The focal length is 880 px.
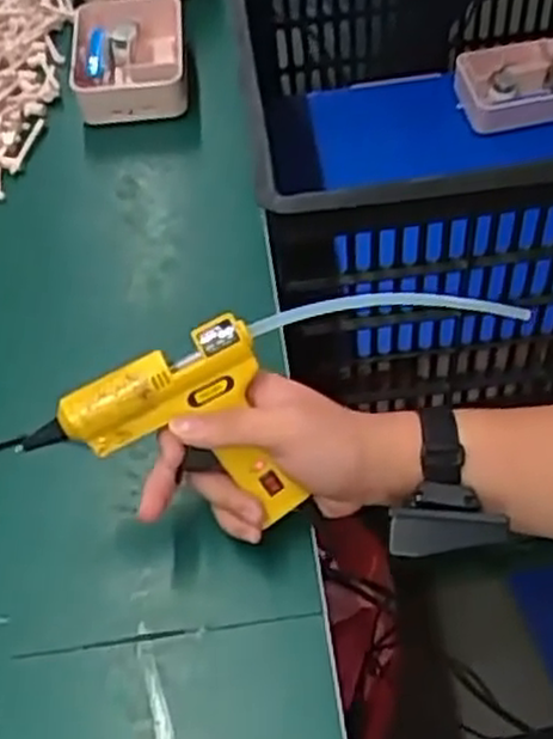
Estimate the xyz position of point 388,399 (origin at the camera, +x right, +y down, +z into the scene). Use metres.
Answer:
(0.110, 0.030, 0.859)

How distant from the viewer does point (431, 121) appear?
41.81 inches

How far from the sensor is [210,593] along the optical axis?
0.553 metres

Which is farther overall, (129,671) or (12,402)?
(12,402)

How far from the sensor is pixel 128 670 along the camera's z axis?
0.526m

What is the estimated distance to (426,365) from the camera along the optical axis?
852 millimetres

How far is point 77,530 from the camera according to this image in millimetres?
582

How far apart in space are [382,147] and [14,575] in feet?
2.339

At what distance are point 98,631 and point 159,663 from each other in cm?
4.4

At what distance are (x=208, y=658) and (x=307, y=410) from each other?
0.520ft

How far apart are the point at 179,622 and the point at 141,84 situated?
1.522ft

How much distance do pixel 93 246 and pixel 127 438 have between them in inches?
10.71

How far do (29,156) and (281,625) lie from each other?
1.571 feet

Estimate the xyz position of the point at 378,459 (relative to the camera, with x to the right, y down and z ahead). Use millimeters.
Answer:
(60, 54, 523)

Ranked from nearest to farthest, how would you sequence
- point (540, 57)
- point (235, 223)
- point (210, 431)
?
point (210, 431)
point (235, 223)
point (540, 57)

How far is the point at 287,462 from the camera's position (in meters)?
0.508

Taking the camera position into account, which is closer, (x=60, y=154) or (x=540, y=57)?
(x=60, y=154)

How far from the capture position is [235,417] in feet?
1.662

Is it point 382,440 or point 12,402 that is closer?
point 382,440

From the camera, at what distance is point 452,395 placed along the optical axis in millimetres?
871

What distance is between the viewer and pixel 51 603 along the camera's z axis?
0.556 metres

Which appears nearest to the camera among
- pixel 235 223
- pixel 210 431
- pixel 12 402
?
pixel 210 431

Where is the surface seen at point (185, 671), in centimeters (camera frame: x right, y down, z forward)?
(-5.3, 17.7, 52.1)
